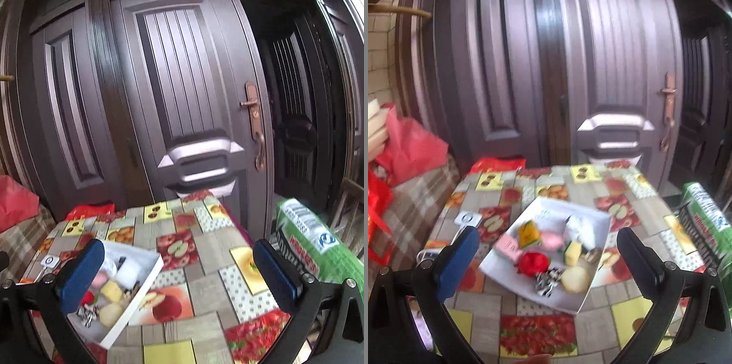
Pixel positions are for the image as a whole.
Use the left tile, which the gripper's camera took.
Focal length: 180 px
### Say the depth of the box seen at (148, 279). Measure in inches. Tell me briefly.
About 15.3 in.

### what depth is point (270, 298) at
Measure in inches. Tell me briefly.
11.1 in or so.

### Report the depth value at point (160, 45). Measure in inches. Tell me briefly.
About 29.2 in.

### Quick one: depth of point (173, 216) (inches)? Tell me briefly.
That's 26.8 in.

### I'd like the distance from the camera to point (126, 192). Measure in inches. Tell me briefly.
That's 39.6 in.

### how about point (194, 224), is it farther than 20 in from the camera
Yep.

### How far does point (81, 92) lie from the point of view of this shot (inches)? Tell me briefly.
Its depth is about 30.6 in.

